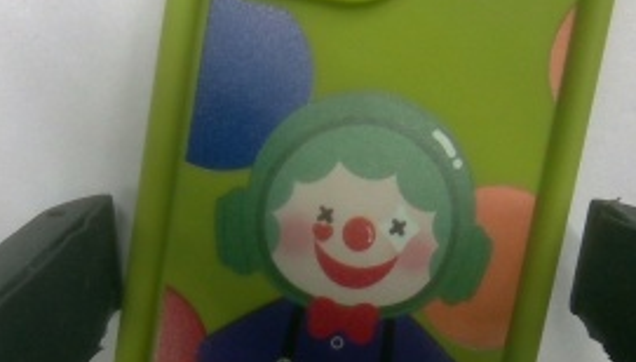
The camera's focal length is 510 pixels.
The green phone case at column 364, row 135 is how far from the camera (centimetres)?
9
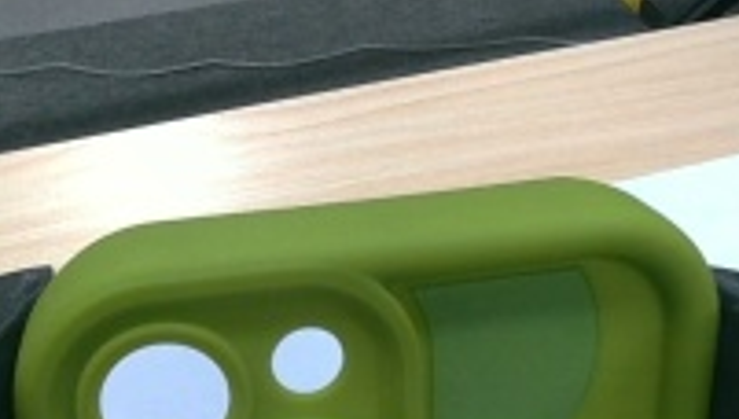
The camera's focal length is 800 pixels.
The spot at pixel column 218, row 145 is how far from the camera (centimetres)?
32
